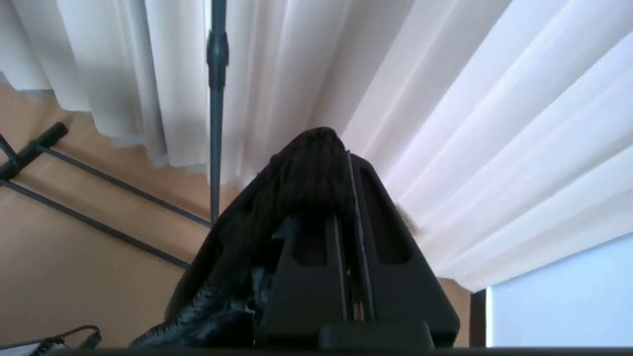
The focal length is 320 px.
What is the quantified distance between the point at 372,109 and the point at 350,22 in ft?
0.68

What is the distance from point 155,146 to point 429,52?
0.98m

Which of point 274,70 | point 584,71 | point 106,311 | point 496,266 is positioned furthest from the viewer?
point 496,266

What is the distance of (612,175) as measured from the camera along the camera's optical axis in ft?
2.31

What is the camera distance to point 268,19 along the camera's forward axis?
71.7 centimetres

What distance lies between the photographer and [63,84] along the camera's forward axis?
1152mm

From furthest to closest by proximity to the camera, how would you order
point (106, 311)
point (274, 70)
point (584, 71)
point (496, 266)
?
1. point (496, 266)
2. point (106, 311)
3. point (274, 70)
4. point (584, 71)

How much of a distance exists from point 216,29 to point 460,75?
46.4 cm

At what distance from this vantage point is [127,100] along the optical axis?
111.8cm

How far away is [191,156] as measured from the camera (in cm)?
120.9

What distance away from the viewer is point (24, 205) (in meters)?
1.04

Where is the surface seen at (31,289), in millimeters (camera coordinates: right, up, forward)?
(-818, -320, 922)

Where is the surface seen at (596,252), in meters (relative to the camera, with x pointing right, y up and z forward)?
(0.771, -0.202, 0.868)

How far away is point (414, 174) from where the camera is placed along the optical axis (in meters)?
0.91

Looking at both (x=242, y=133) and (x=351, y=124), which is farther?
(x=242, y=133)

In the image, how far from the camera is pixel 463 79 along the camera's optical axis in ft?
2.10

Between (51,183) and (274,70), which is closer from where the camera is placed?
(274,70)

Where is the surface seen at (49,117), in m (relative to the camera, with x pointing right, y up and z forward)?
(-1.030, 0.240, 1.242)

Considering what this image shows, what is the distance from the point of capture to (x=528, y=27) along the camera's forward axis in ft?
1.79

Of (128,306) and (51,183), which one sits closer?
(128,306)

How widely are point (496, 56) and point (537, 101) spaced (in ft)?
0.45

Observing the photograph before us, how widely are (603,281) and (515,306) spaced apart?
0.988 feet

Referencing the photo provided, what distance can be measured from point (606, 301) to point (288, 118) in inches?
37.12
